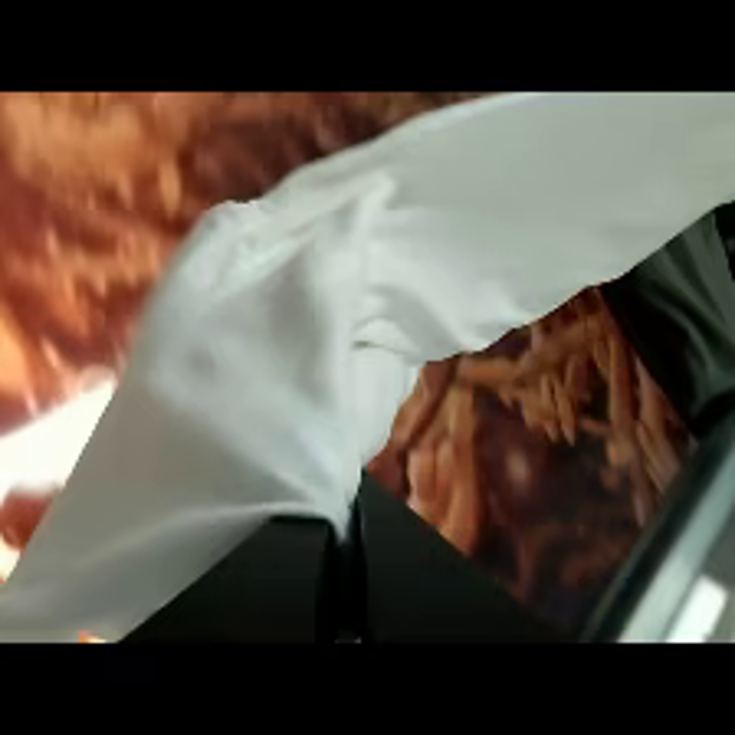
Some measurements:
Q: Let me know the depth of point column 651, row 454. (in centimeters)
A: 90.6 centimeters
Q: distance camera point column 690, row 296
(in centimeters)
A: 91.3 centimeters
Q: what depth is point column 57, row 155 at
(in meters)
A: 0.574 meters
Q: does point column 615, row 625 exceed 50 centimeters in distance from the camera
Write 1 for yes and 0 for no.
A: 1
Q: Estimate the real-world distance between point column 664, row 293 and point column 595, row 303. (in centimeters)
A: 7.7 centimeters
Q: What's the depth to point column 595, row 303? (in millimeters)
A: 936 millimeters
